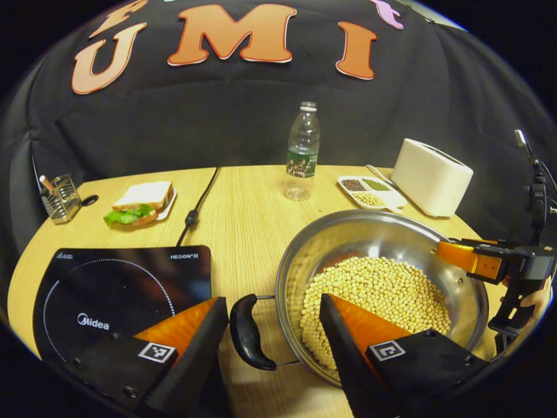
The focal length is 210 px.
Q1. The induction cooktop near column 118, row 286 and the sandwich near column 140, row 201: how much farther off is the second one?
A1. 16.5cm

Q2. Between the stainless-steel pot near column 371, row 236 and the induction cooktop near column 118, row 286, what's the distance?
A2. 33.9cm

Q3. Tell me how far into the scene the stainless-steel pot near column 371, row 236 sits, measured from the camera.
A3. 26.9cm

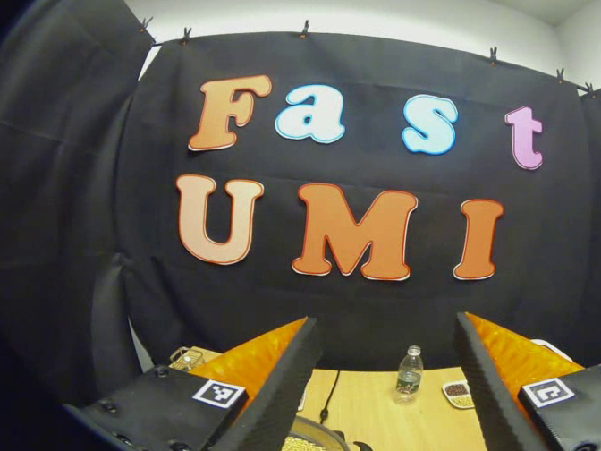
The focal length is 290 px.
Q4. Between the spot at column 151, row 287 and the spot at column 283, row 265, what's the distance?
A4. 56.9cm

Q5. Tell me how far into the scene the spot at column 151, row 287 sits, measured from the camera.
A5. 99.5cm

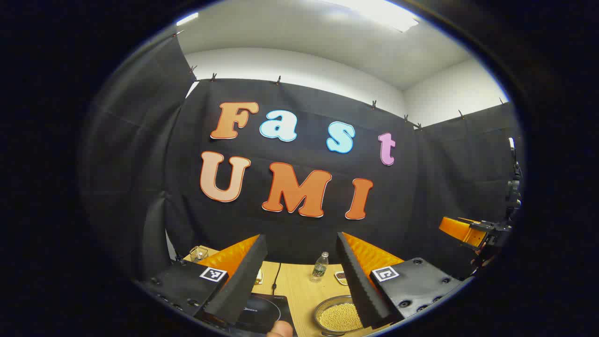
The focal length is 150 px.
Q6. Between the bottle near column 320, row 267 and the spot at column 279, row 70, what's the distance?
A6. 255.3cm

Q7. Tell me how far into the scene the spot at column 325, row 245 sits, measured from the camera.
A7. 82.6cm

